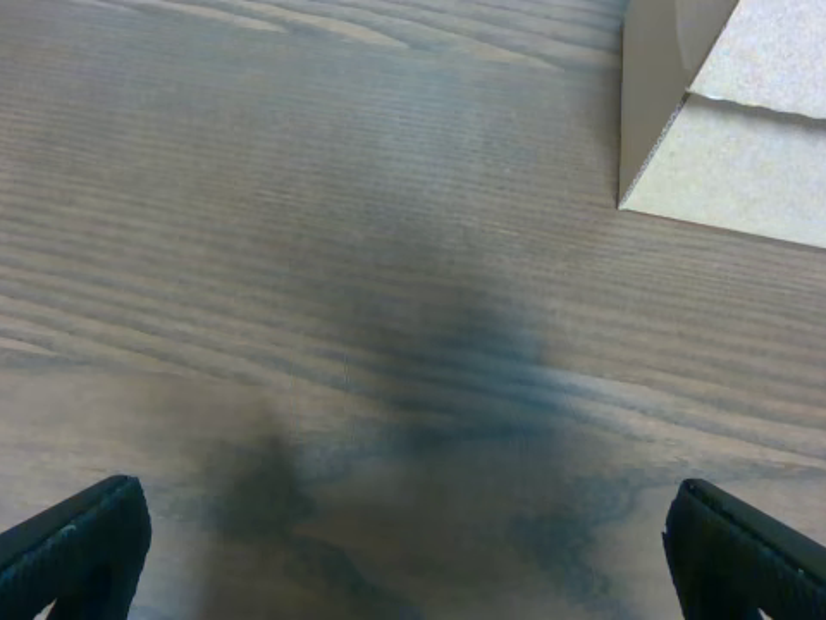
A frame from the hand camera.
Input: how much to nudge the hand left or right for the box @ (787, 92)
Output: It comes to 117mm right.
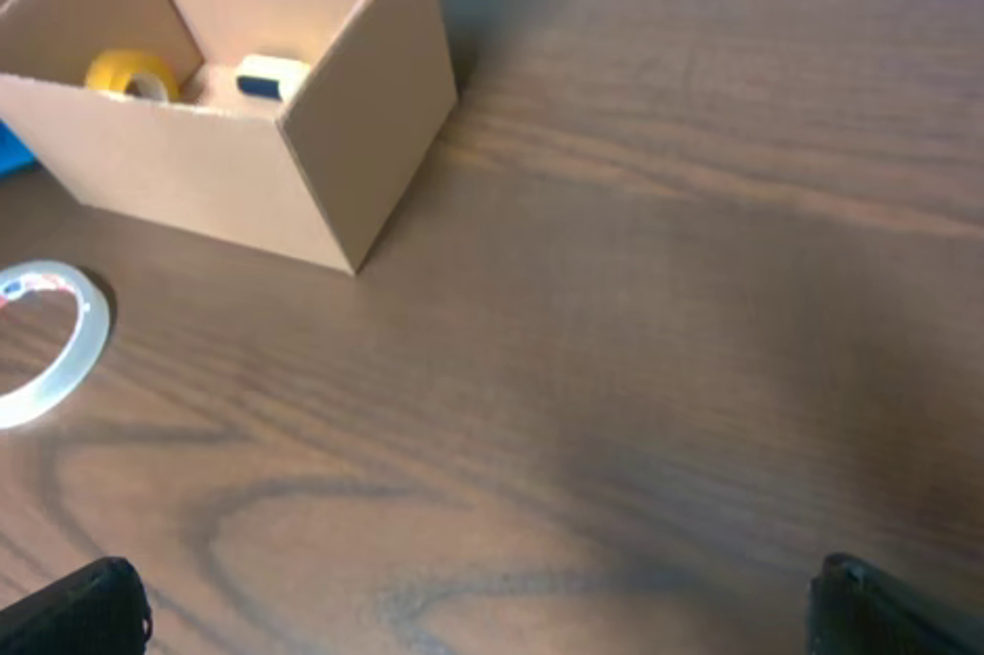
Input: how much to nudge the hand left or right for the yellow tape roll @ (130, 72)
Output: It comes to 195mm left.
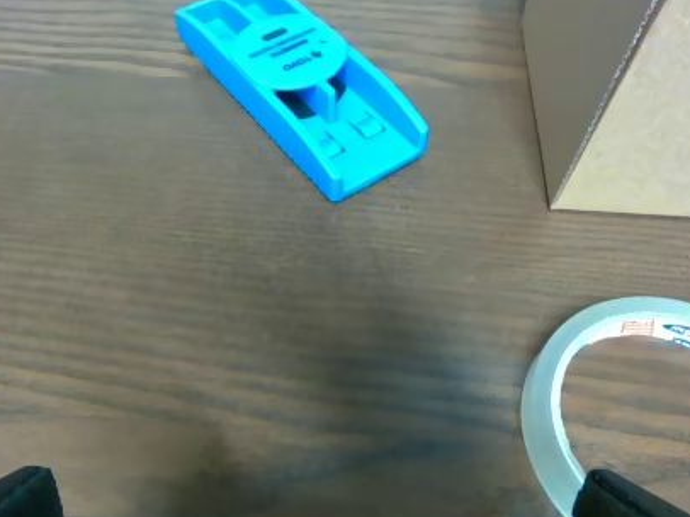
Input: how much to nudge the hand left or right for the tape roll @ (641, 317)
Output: It comes to 118mm right.
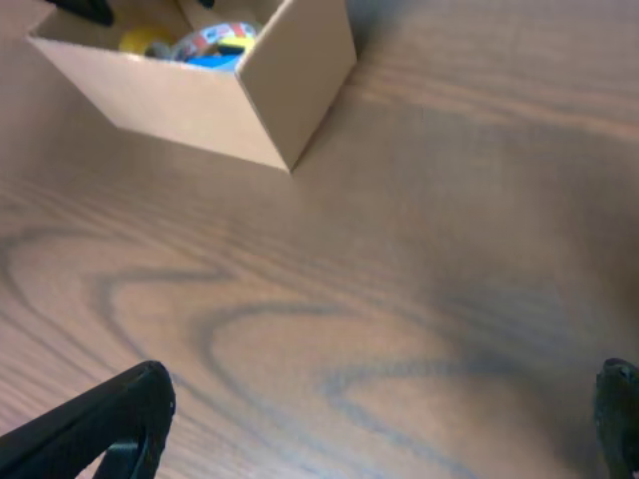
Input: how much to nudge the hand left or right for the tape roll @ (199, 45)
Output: It comes to 169mm left.
